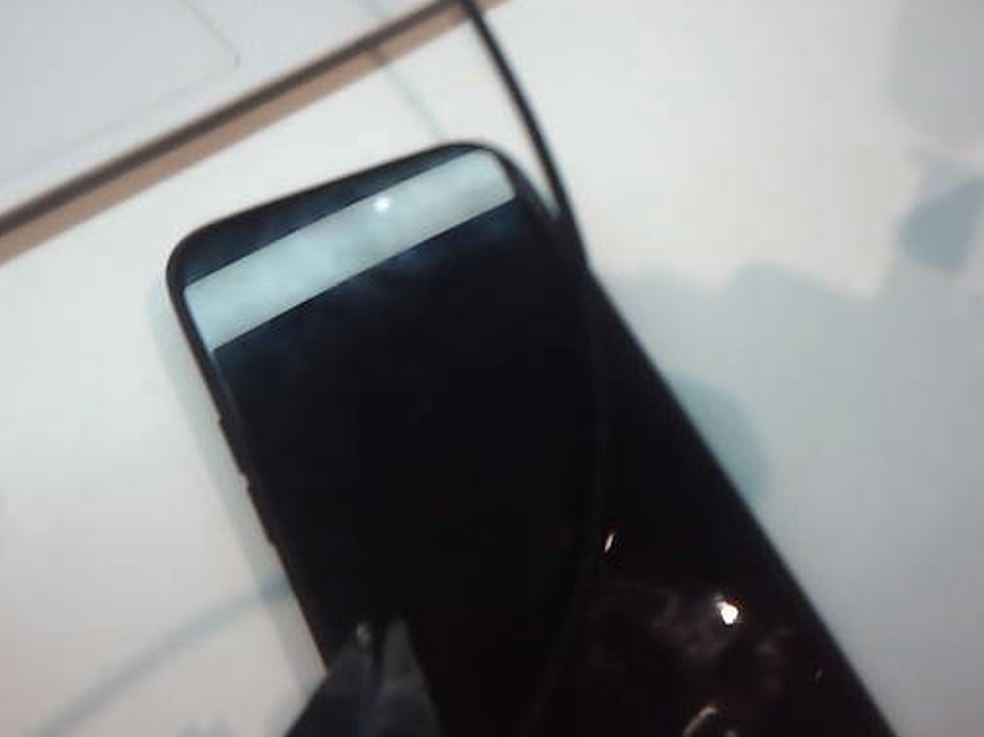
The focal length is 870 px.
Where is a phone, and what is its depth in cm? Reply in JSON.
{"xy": [383, 322], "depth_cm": 17.6}
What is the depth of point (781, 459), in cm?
18.2
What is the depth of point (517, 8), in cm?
23.6
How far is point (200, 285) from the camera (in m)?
0.176
